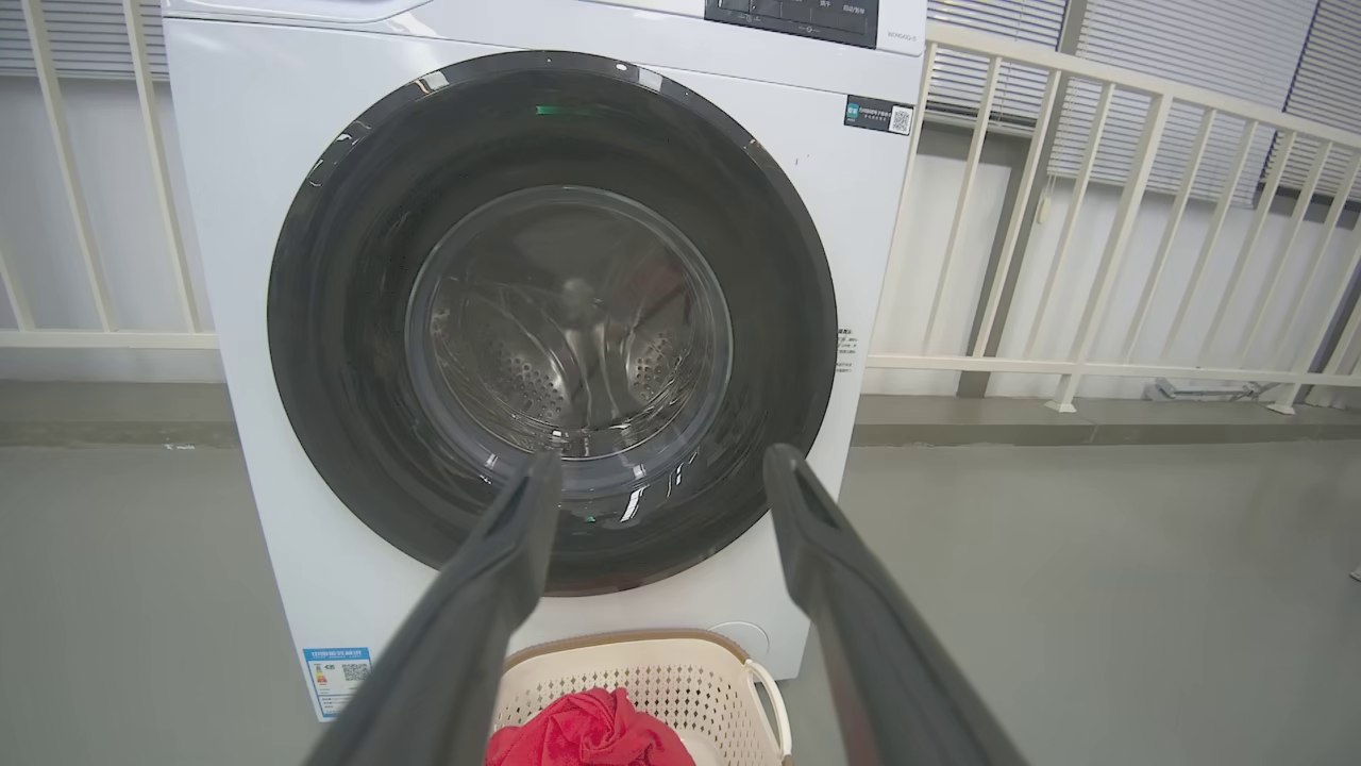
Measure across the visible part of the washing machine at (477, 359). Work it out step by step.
Physical size ≈ 59.7 cm
Opposite edges: (223, 359), (863, 359)
Size in the image = 863 - 223 = 640 px
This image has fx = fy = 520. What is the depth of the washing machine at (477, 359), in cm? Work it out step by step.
Distance = focal length * physical size / size in the image = 520 * 59.7 / 640 = 48.5 cm
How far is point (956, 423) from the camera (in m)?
1.584
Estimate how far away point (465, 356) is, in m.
0.504
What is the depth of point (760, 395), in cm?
51.0
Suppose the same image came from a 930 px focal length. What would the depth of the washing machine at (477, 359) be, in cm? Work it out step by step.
Distance = focal length * physical size / size in the image = 930 * 59.7 / 640 = 86.8 cm
